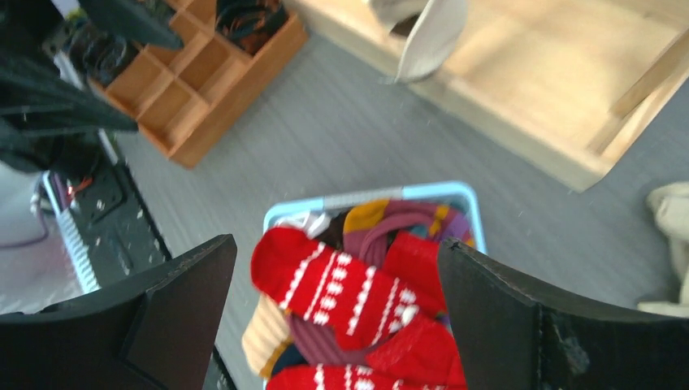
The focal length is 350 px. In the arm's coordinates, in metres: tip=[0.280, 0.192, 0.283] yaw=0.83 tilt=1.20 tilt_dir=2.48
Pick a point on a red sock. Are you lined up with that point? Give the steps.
Red sock: at (322, 283)
Where the gripper would land, going straight down: (376, 280)
Error right in the image ≈ -0.050 m
Error up in the image ≈ -0.001 m
Image right, in the arm's axes = (cos(yaw), sin(yaw)) = (cos(0.83), sin(0.83)) = (0.675, 0.738)
Image up, in the arm's axes = (-sin(yaw), cos(yaw)) = (-0.738, 0.675)
Move = error right × image right + error up × image up = -0.050 × (0.675, 0.738) + (-0.001) × (-0.738, 0.675) = (-0.033, -0.038) m
Goal = tip + move = (0.280, 0.192) + (-0.033, -0.038) = (0.247, 0.154) m
Length of the move = √((-0.033)² + (-0.038)²) = 0.050 m
Lined up (within 0.02 m)? 0.050 ≥ 0.02, so no
